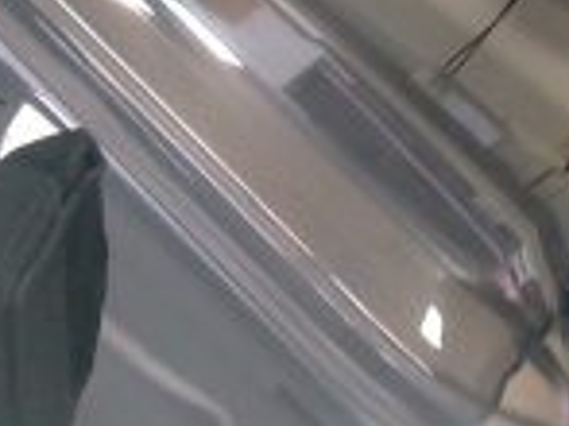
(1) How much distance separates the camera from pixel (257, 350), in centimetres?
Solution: 28.2 centimetres
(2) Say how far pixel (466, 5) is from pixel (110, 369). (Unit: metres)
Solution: 1.240 metres
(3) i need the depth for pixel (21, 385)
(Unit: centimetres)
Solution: 6.8 centimetres
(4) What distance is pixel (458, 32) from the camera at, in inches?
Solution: 54.9 inches
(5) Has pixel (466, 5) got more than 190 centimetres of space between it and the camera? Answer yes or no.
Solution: no
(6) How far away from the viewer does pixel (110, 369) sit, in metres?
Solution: 0.249 metres
